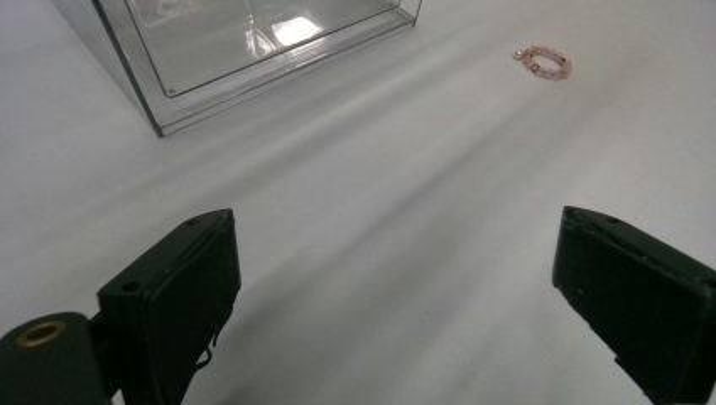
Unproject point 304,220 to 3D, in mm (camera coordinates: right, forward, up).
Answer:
(-20, 138, -7)

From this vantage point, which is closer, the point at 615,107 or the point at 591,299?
the point at 591,299

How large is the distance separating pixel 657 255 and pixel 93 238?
0.514ft

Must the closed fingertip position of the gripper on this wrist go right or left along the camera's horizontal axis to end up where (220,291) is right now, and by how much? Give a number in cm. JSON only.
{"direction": "left", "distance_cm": 4.0}

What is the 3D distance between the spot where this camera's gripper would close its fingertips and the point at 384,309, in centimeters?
3.0

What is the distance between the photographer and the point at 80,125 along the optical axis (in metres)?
0.150

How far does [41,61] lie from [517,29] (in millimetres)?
257

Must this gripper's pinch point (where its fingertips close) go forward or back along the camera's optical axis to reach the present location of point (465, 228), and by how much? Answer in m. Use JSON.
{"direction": "forward", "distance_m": 0.030}

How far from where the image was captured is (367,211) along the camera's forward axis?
0.143 m

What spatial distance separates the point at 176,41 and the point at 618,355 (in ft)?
0.704

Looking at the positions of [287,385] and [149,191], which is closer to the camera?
[287,385]

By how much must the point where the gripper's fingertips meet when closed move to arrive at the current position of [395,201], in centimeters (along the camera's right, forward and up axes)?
(0.5, 3.3, 0.8)

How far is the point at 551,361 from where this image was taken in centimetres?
11.9

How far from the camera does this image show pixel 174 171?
0.469ft

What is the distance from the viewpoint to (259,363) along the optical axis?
0.109m

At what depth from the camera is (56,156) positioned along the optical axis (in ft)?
0.461

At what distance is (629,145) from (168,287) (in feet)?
0.690

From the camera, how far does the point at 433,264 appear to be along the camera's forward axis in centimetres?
13.4

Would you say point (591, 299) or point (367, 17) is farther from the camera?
point (367, 17)

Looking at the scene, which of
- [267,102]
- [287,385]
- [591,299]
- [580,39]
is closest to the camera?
[591,299]

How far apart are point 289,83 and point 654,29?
0.841 feet

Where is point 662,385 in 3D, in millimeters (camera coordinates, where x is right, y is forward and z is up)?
(54, 64, -32)

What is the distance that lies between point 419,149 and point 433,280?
6.2 centimetres

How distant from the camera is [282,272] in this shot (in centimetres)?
12.5

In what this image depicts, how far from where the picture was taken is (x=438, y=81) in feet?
0.629

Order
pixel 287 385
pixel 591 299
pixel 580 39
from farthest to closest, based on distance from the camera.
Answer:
pixel 580 39 → pixel 287 385 → pixel 591 299

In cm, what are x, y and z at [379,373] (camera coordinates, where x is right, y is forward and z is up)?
(0.6, 11.1, -5.2)
